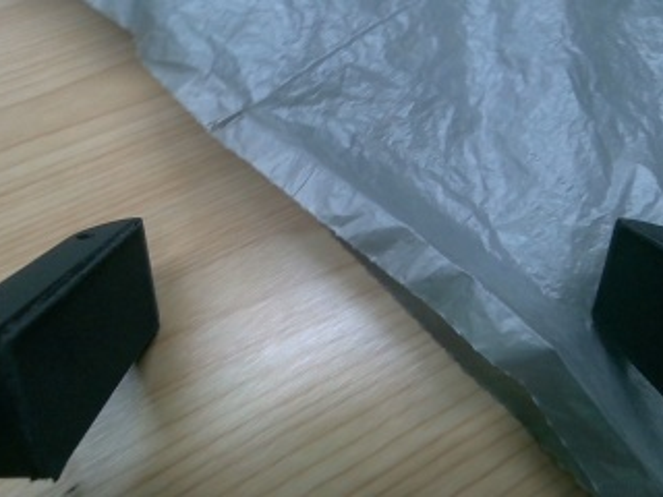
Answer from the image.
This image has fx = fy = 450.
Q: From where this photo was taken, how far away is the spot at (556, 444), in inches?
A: That's 3.1 inches.
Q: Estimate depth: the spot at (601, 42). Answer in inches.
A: It's 4.2 inches away.
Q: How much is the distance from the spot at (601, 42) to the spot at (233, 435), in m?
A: Roughly 0.124 metres.
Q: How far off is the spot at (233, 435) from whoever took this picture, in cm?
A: I'd say 8.9 centimetres.
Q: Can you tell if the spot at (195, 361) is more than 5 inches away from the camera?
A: no
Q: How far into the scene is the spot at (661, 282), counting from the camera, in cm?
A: Depth: 7.0 centimetres.
